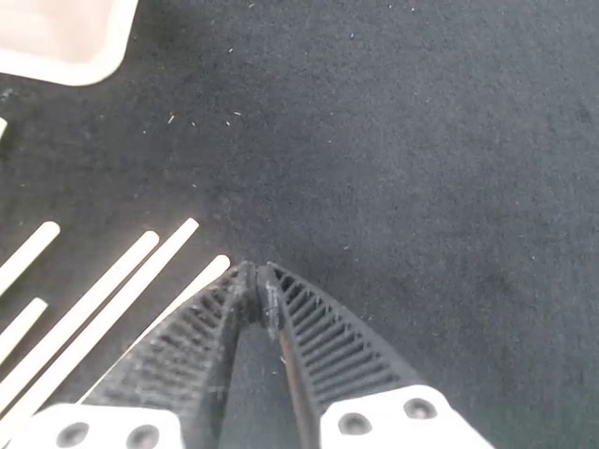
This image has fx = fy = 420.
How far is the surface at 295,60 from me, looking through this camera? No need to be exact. I'd estimate 18 centimeters.
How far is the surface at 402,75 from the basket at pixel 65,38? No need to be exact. About 14 centimeters, straight-line.
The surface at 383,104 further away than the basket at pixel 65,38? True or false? true
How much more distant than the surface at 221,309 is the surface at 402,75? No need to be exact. Looks like 8 centimeters.
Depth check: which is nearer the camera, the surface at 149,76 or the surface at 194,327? The nearer one is the surface at 194,327.
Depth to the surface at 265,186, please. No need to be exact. I'd say 17 centimeters.
